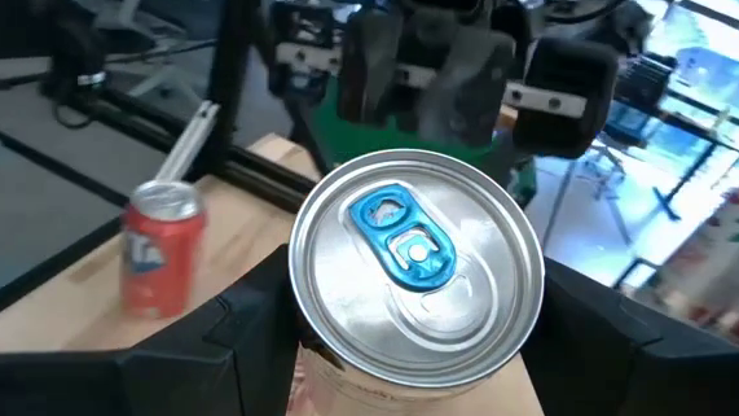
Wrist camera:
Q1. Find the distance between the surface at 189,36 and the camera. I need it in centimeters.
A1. Roughly 200.2 centimeters

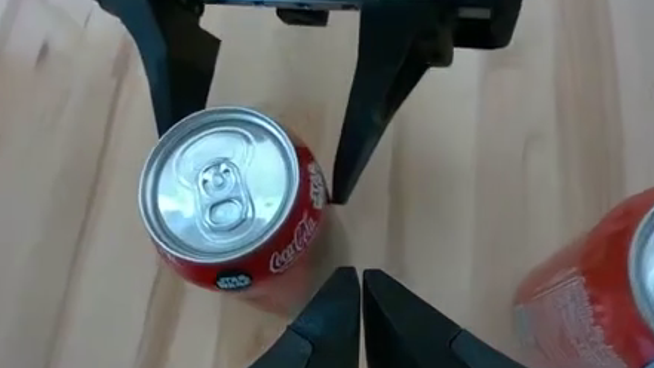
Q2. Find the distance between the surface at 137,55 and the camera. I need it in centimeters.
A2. Roughly 32.9 centimeters

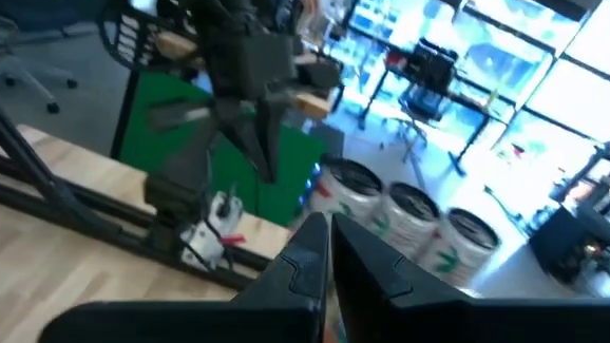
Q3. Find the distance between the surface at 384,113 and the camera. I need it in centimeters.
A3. Roughly 402.4 centimeters

